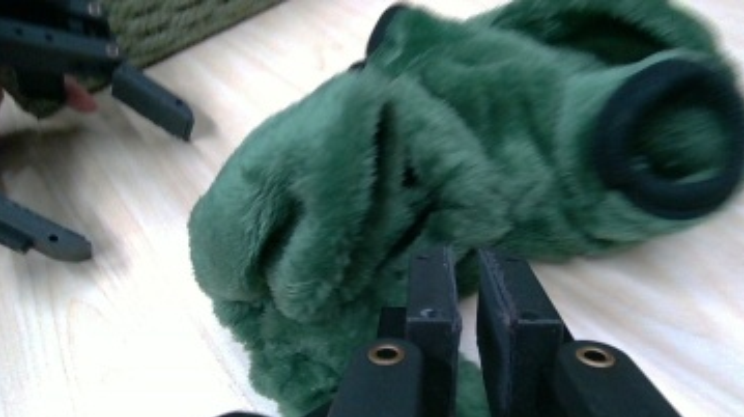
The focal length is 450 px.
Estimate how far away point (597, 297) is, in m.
0.17
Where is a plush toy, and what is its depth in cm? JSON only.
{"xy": [535, 129], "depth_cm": 15.9}
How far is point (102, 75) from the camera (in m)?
0.22
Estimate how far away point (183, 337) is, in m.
0.17
